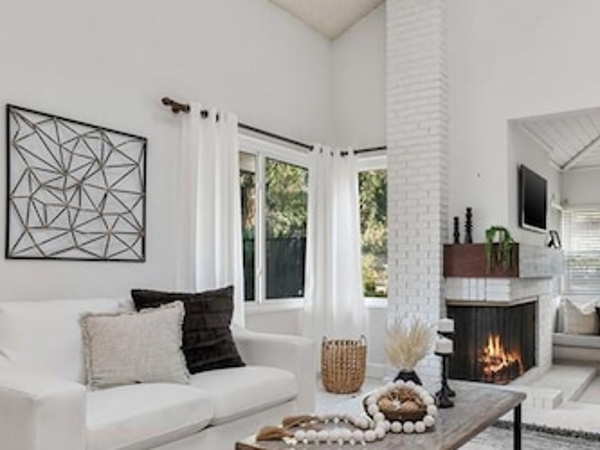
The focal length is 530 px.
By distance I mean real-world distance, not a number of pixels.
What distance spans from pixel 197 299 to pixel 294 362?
636 millimetres

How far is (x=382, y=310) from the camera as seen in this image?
482 centimetres

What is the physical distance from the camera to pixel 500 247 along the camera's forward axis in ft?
12.7

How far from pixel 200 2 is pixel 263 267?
1963 millimetres

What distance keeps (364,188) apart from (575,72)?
6.79 feet

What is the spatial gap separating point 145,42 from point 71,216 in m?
1.23

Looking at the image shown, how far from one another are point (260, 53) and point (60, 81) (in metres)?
1.70

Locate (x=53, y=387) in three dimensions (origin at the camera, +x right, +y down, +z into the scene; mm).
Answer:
(-828, 568, 1945)

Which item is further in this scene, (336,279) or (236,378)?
(336,279)

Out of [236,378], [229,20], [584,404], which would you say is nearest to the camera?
[236,378]

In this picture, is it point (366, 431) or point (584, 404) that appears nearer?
point (366, 431)

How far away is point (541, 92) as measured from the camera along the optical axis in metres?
3.91

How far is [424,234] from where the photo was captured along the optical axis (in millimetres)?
4230

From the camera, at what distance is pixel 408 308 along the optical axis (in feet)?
13.9

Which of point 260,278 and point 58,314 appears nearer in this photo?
point 58,314

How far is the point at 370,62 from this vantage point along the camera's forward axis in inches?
198

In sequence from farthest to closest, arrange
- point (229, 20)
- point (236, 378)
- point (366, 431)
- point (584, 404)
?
point (229, 20)
point (584, 404)
point (236, 378)
point (366, 431)

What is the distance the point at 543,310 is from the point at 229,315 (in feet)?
10.1

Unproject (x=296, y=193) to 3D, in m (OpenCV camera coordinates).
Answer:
(-0.01, -0.26, 4.78)

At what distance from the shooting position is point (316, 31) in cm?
514

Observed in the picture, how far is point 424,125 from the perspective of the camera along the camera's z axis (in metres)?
4.34

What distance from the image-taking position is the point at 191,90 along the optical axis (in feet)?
13.0

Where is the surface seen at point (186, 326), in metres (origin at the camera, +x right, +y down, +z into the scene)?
(-0.58, 0.55, 2.91)
